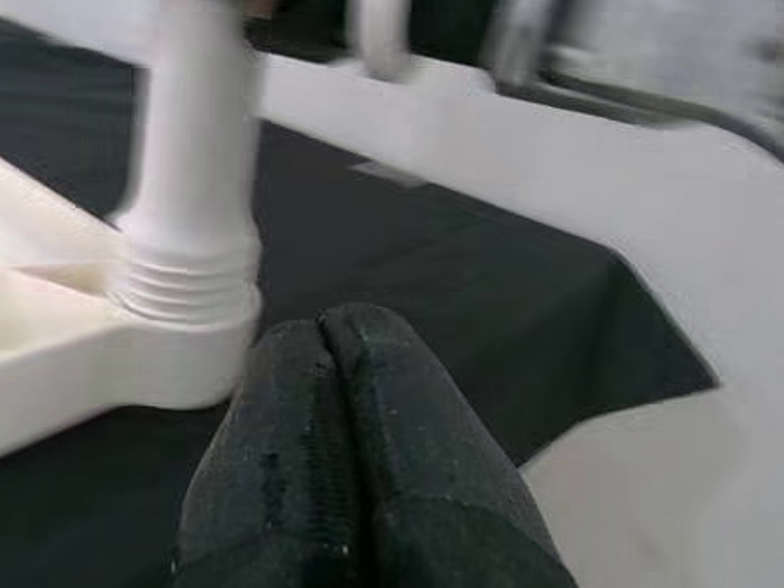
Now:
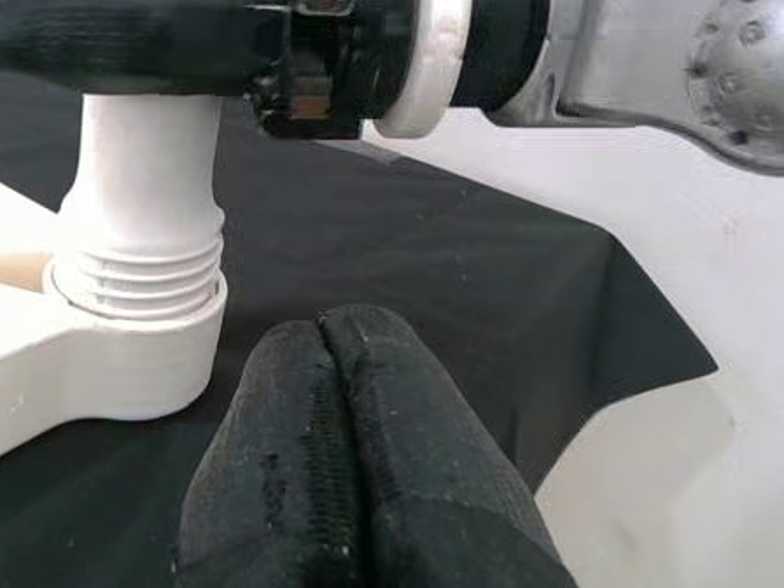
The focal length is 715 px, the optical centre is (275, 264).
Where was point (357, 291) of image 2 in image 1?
[370, 295]
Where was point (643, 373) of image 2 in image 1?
[647, 383]
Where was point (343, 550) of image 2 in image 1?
on the gripper
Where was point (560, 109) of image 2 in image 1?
moved
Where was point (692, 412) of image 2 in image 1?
[703, 425]
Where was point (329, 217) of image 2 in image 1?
[354, 234]
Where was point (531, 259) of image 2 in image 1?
[536, 274]
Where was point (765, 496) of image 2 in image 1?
[776, 508]
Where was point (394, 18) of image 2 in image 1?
moved
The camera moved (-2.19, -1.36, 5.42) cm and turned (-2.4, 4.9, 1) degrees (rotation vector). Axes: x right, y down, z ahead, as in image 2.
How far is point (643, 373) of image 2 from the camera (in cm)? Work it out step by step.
In image 1: (647, 383)
Lens distortion: small
With the camera's turn undone = (647, 383) rotated by (2.4, -4.9, -1) degrees = (572, 343)
Disparity in x = 572 - 643 = -71 px
Pixels from centre = 572 - 275 = 297 px
Depth = (focal length * move right - pixels from centre * move ahead) / disparity = (715 * (-2.19) - 297 * 5.42) / (-71) = (-1565.85 - 1609.74) / (-71) = -3175.59 / (-71) = 44.7 cm
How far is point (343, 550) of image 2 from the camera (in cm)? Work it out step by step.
In image 1: it moves with the camera, so can't triangulate
Depth by eye: about 5.9 cm
